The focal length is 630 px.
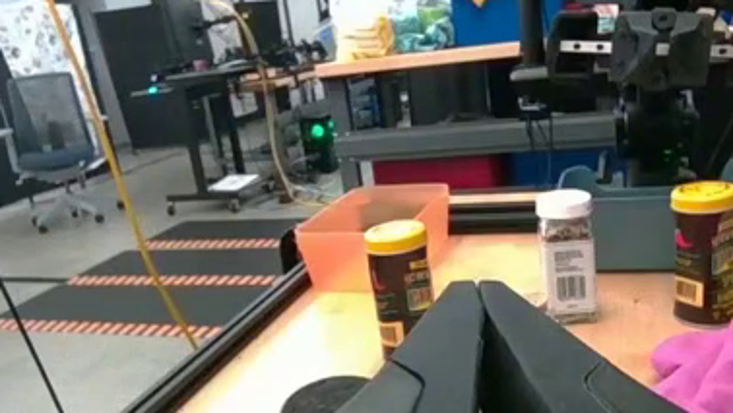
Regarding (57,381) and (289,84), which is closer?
(57,381)

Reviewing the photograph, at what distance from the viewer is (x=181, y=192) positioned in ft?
16.784

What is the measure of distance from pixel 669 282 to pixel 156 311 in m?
2.724

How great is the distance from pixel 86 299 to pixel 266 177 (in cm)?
199.0

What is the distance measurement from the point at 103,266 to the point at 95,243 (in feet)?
1.995

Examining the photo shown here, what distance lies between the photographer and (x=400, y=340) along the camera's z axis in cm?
49.1

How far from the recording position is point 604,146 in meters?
2.232

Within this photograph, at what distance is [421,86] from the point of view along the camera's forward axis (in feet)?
8.535

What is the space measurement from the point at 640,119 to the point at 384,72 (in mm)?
1910

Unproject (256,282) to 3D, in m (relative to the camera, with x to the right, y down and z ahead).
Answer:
(-0.527, 0.369, 3.117)

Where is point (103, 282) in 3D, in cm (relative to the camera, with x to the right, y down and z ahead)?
(-139.2, 40.4, 345.6)

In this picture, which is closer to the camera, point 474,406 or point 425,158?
point 474,406

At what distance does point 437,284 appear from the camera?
0.649 metres

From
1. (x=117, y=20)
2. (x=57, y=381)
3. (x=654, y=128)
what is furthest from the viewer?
(x=117, y=20)

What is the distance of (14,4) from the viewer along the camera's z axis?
5407mm

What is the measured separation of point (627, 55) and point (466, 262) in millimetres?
281

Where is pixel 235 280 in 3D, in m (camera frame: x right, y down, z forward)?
(-0.646, 0.368, 3.198)

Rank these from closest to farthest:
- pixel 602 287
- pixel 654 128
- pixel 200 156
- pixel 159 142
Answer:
pixel 602 287, pixel 654 128, pixel 200 156, pixel 159 142

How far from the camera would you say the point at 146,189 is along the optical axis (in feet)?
17.927

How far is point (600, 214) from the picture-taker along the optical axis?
55.7 centimetres

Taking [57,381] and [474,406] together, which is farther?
[57,381]

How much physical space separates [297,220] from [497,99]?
194.0cm

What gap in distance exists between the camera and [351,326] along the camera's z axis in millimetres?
582
